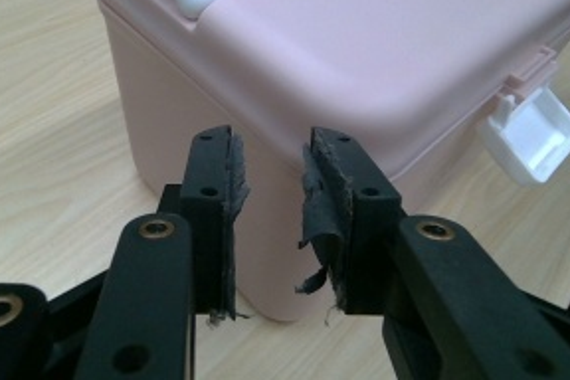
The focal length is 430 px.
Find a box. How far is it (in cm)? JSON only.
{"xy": [396, 18], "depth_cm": 14.3}
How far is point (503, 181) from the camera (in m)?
0.29
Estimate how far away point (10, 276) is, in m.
0.23
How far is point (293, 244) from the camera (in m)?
0.16
